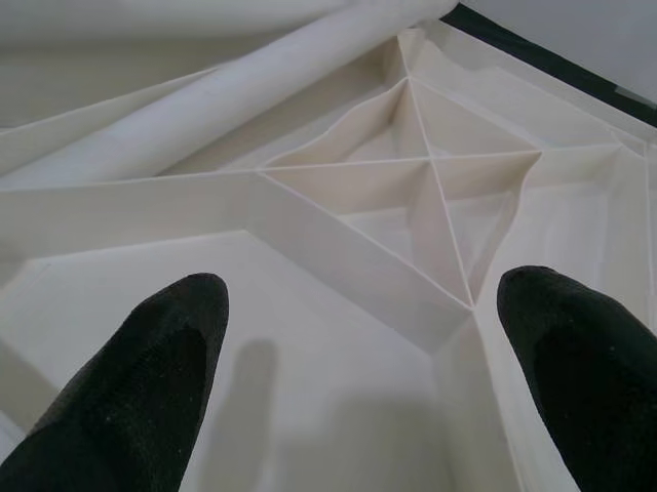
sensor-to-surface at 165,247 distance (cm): 18.0
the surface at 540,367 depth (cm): 8.3
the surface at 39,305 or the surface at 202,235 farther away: surface at 202,235
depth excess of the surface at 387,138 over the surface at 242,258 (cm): 5.9
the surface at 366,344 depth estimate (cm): 17.6
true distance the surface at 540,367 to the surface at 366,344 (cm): 9.8
